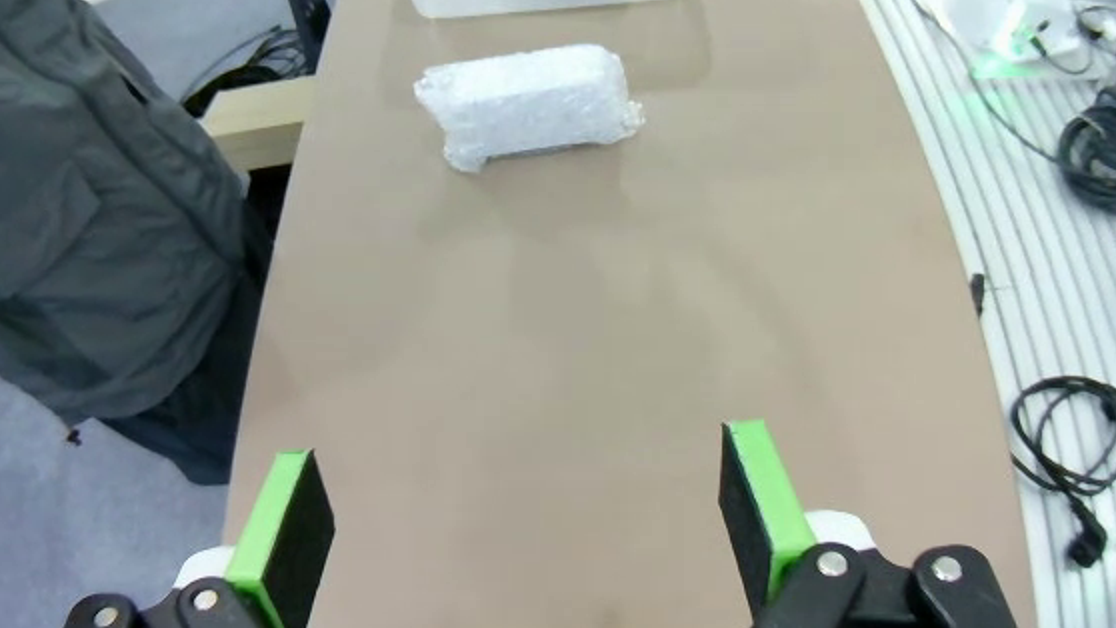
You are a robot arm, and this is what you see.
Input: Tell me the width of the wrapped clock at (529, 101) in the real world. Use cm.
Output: 9
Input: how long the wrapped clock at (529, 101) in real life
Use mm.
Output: 163
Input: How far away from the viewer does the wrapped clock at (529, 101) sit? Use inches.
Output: 23
